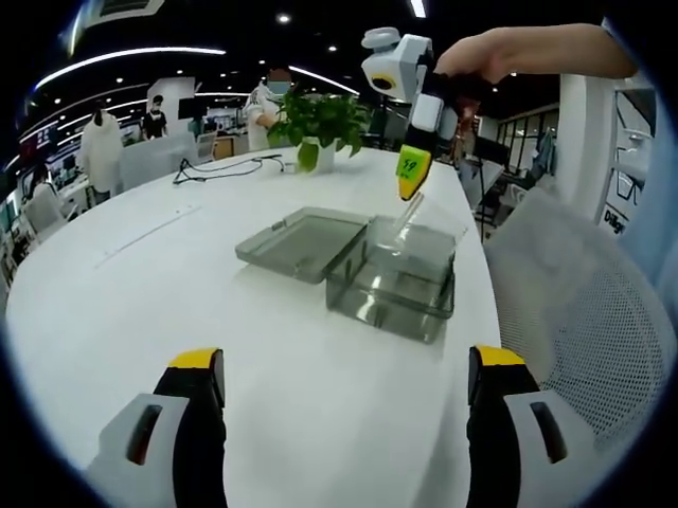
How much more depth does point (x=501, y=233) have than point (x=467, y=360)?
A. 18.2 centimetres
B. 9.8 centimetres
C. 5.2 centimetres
A.
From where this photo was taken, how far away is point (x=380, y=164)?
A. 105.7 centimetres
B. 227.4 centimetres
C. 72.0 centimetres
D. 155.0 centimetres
A.
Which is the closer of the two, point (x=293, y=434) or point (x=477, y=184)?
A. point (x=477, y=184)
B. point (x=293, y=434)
B.
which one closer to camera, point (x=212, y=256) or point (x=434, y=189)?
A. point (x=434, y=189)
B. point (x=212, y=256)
B.
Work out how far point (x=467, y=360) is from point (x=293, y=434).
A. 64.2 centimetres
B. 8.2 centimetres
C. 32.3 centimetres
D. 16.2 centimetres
D.
